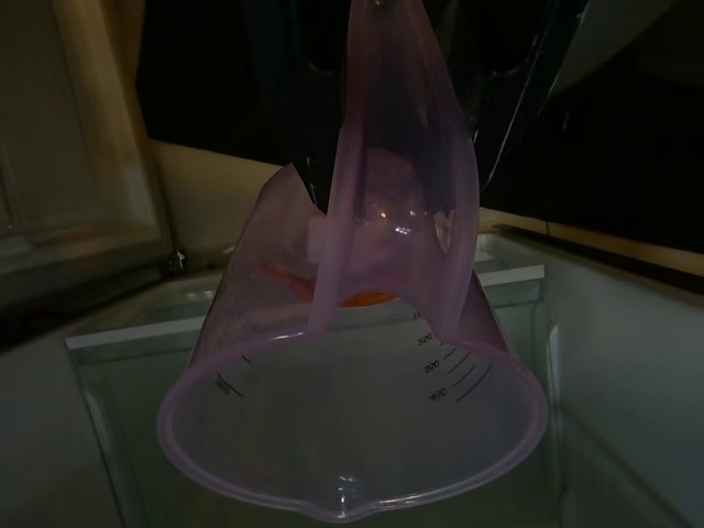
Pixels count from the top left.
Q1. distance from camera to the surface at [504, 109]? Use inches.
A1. About 2.7 inches

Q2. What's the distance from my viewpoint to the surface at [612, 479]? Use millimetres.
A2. About 322 millimetres

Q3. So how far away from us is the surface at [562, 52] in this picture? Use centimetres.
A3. About 6.2 centimetres

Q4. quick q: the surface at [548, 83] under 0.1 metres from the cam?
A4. Yes

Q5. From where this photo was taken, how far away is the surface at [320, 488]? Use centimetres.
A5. About 13.0 centimetres

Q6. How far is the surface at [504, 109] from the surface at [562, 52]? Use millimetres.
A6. About 11 millimetres

